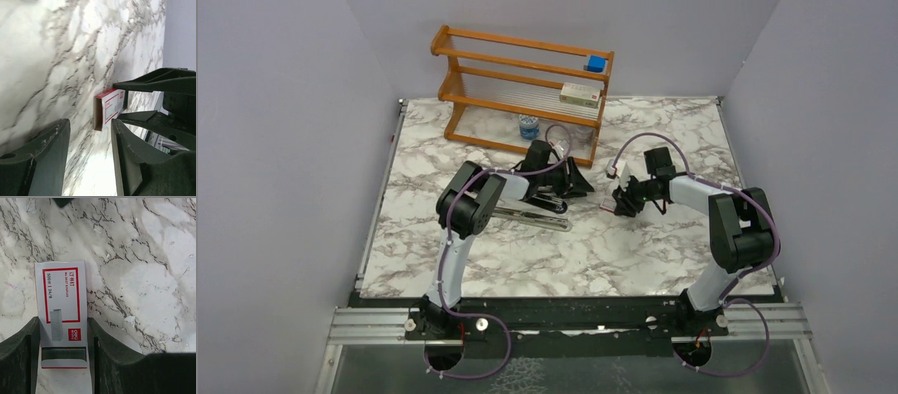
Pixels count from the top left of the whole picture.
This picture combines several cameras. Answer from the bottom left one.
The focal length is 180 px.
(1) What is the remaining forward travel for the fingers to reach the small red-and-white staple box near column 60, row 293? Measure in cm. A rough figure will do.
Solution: Roughly 1 cm ahead of the tips.
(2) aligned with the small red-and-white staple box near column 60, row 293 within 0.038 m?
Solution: Yes
